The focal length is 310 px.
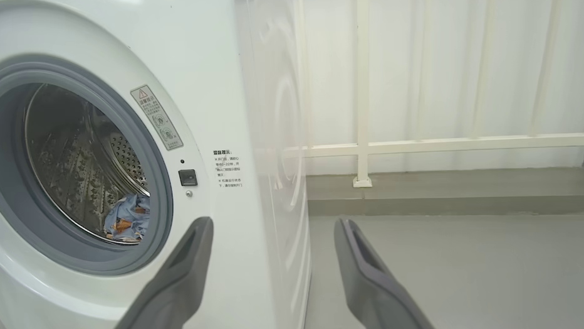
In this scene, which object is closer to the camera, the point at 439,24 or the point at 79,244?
the point at 79,244

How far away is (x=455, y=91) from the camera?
4.040 feet

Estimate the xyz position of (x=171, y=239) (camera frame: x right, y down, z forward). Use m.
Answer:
(-0.173, 0.106, 0.414)

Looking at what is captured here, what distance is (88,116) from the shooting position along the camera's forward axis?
2.424ft

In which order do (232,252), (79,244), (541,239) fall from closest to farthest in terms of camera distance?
(232,252)
(79,244)
(541,239)

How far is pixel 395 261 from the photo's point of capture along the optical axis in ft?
3.007

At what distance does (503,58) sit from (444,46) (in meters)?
0.209

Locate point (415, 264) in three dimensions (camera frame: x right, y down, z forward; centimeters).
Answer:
(35.7, 29.3, 90.1)

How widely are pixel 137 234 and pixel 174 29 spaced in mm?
398

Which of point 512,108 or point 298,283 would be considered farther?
point 512,108

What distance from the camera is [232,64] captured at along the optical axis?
31.4 cm

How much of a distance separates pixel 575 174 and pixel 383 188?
0.716m

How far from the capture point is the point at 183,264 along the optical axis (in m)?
0.079

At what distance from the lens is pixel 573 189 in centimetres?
110.6

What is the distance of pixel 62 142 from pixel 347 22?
1.004 metres

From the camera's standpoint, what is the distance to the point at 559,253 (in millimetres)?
892

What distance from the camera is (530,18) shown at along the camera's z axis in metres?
1.137

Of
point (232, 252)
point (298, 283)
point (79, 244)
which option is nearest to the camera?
point (232, 252)

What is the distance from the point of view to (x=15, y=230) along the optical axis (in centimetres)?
45.4

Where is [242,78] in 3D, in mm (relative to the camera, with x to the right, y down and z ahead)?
(-52, -86, 320)

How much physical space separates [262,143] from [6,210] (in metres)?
0.445

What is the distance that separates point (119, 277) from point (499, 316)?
809mm

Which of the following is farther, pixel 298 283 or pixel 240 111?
pixel 298 283
